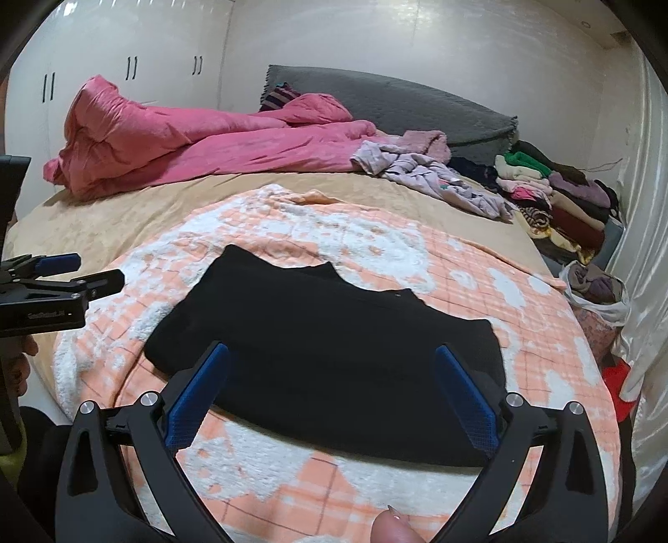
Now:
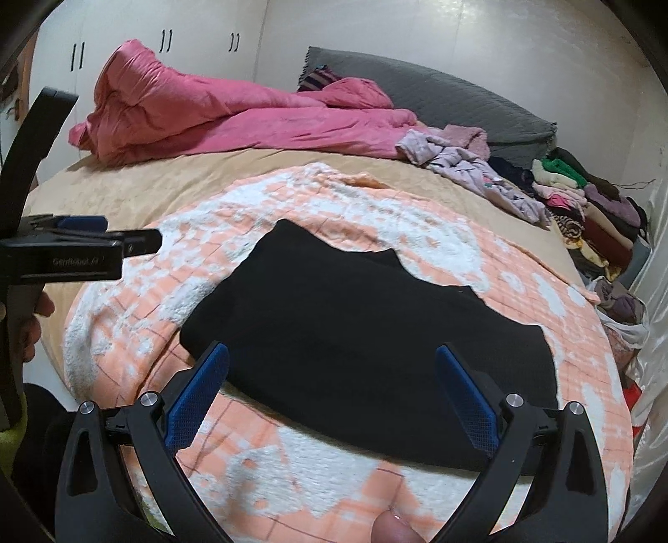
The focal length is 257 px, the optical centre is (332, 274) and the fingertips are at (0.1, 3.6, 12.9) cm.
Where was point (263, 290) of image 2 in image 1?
[211, 308]
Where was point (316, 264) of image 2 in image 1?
[260, 281]
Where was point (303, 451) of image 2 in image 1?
[245, 441]
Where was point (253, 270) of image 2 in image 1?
[204, 293]
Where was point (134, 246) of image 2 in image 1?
[97, 290]
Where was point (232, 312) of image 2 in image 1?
[185, 329]
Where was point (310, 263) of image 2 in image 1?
[253, 282]
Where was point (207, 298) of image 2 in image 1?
[166, 318]
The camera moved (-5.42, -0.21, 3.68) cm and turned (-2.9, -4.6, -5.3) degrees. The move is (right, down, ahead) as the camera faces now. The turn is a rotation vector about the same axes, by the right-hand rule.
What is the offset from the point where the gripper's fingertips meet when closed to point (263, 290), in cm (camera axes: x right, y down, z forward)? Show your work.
Match in image 1: (211, 308)
Lens distortion: too large to triangulate
Depth by eye ≈ 26.0 cm
Right of the camera = (x - centre x) · depth / focal length = (263 - 332) · 26.0 / 257 = -7.0 cm
Down from the camera = (y - centre y) · depth / focal length = (290 - 274) · 26.0 / 257 = 1.6 cm
From the fingertips = (right, down, depth) - fingertips = (-7.0, 1.6, 26.0) - (0.1, 3.6, 12.9) = (-7.1, -2.0, 13.1) cm
Between the fingers? no
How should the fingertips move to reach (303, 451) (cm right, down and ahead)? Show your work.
Match in image 1: (245, 441)
Lens distortion: too large to triangulate
Depth by eye ≈ 16.6 cm
Right of the camera ≈ -2.3 cm
Down from the camera ≈ 13.9 cm
From the fingertips = (right, down, depth) - fingertips = (-2.3, 13.9, 16.6) - (0.1, 3.6, 12.9) = (-2.4, 10.3, 3.7) cm
Between the fingers? no
